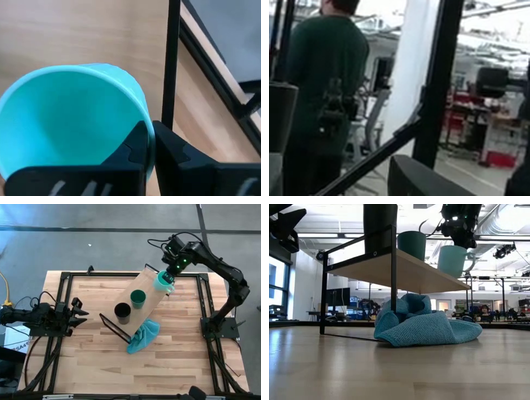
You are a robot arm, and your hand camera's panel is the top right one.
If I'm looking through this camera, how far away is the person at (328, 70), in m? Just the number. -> 1.98
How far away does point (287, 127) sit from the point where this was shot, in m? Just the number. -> 0.24
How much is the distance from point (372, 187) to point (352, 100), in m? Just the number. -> 2.60
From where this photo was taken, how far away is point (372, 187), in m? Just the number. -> 4.43
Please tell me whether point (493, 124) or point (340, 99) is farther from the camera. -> point (493, 124)
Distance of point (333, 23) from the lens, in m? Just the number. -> 2.05
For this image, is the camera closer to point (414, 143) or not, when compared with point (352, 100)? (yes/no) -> yes
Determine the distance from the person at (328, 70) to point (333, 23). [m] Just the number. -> 0.24
